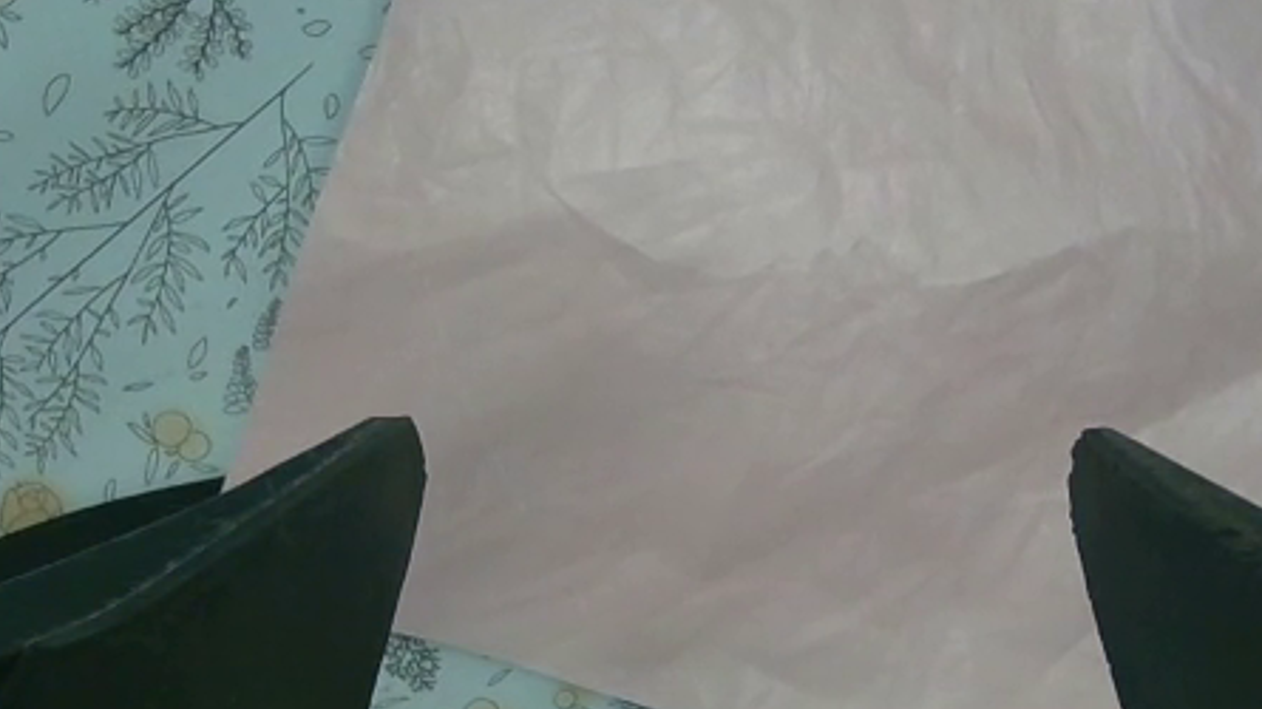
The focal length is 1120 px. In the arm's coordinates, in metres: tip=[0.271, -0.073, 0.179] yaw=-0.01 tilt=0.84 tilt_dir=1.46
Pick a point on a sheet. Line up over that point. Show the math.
Sheet: at (815, 160)
Going straight down, the gripper lands at: (683, 354)
Gap right in the picture: about 0.036 m
Gap up in the picture: about 0.052 m
Picture right, in the arm's axes = (cos(yaw), sin(yaw)) = (cos(-0.01), sin(-0.01)) = (1.000, -0.010)
Picture up, in the arm's axes = (-sin(yaw), cos(yaw)) = (0.010, 1.000)
Move = gap right * picture right + gap up * picture up = 0.036 * (1.000, -0.010) + 0.052 * (0.010, 1.000) = (0.037, 0.052) m
Target = tip + move = (0.271, -0.073) + (0.037, 0.052) = (0.308, -0.021) m
Distance to move = sqrt(0.037^2 + 0.052^2) = 0.064 m
Lined up to begin with (within 0.02 m)? 0.064 >= 0.02, so no
